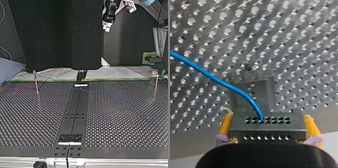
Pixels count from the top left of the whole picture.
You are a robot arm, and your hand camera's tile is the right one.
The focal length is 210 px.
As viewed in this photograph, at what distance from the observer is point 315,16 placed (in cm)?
26.1

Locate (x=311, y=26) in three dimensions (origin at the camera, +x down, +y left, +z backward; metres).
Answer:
(-0.072, -0.073, -0.267)

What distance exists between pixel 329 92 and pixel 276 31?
129mm

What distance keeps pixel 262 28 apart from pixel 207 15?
0.068 meters

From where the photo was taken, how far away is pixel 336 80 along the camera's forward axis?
30.8 cm

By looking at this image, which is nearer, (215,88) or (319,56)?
(319,56)

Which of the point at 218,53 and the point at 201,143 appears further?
the point at 201,143

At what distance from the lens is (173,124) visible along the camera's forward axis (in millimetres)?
339

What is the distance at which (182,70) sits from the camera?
0.291 metres

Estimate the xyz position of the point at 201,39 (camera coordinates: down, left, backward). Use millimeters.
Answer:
(-56, 65, -271)

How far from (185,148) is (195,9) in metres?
0.232

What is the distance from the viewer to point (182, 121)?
337 mm

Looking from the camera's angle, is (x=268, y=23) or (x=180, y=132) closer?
(x=268, y=23)

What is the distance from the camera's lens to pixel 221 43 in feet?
0.899

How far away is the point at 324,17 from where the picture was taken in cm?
26.2

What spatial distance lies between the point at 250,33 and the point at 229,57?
0.043m

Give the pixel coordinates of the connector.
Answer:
(266, 122)

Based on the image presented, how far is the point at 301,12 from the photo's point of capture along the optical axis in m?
0.258
